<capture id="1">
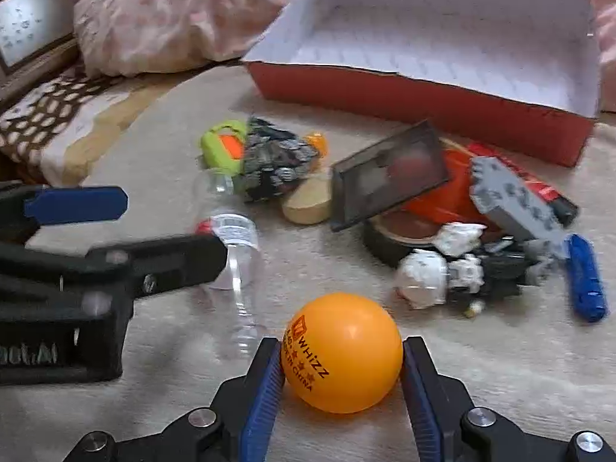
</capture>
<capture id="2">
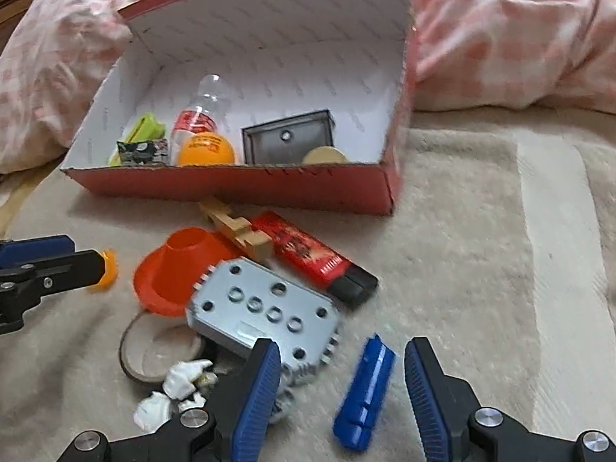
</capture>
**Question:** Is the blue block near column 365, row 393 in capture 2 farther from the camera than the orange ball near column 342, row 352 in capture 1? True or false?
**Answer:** True.

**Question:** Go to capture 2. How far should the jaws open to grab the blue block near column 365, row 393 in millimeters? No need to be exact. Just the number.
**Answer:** 14

